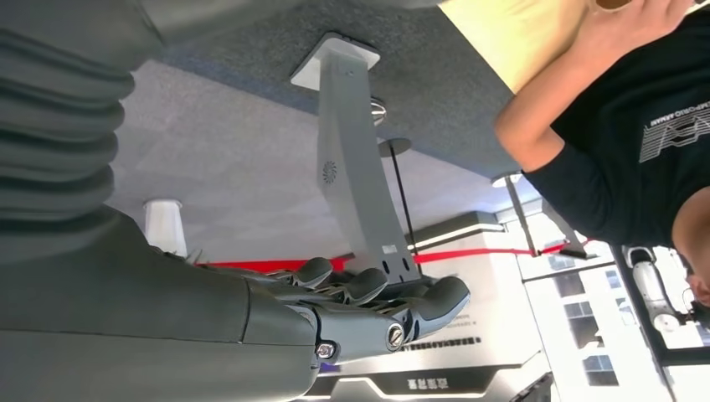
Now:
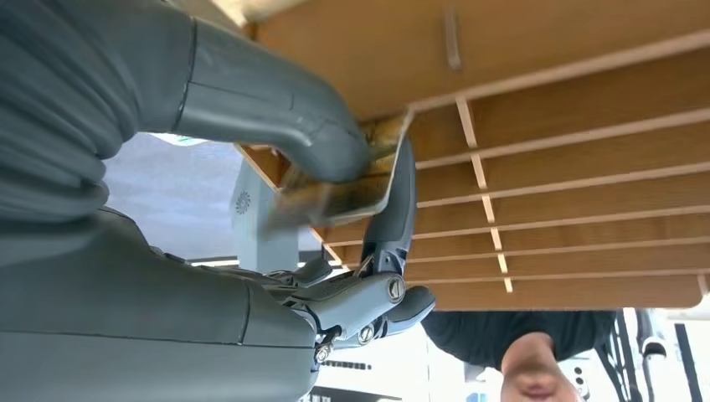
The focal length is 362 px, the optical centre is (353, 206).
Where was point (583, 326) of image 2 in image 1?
out of view
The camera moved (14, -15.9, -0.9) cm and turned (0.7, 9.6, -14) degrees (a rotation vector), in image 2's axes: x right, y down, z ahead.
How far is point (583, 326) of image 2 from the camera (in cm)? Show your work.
Match in image 1: out of view, so can't triangulate
Depth ≈ 83.3 cm
